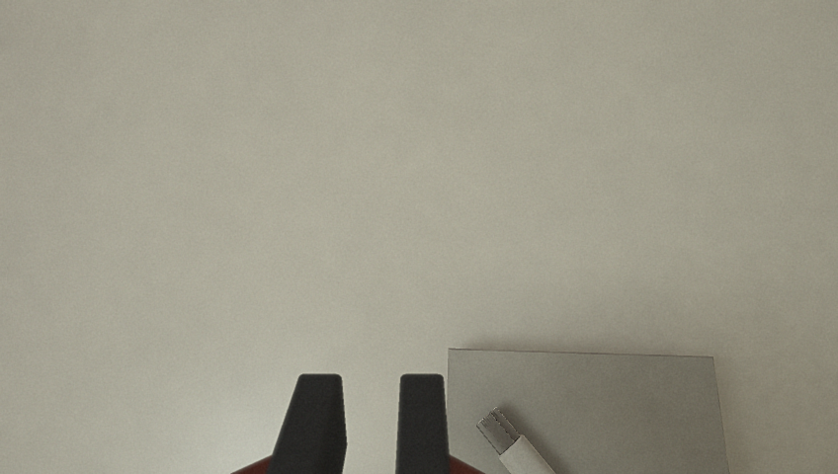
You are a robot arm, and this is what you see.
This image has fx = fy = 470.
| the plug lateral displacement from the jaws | 4.9 cm right. |
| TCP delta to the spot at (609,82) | 12.2 cm right, 5.0 cm up, 20.9 cm forward. |
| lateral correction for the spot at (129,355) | Left. |
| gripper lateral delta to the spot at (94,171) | 20.8 cm left. |
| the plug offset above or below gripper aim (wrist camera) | 7.8 cm down. |
